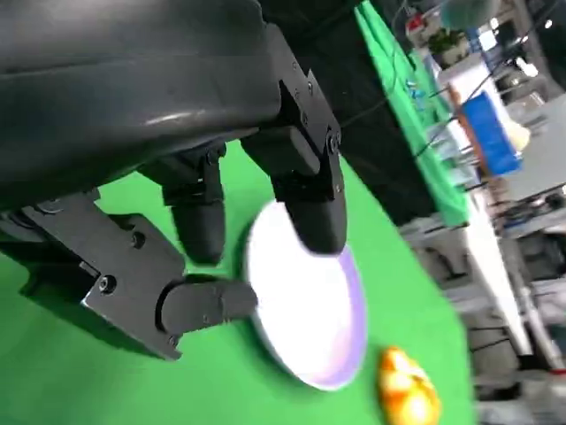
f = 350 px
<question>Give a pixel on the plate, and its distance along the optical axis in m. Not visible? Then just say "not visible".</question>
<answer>column 318, row 328, 0.378 metres</answer>
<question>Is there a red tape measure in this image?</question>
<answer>no</answer>
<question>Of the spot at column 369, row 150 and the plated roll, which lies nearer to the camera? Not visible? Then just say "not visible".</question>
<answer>not visible</answer>
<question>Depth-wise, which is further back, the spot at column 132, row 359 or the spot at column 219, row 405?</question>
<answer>That's the spot at column 219, row 405.</answer>
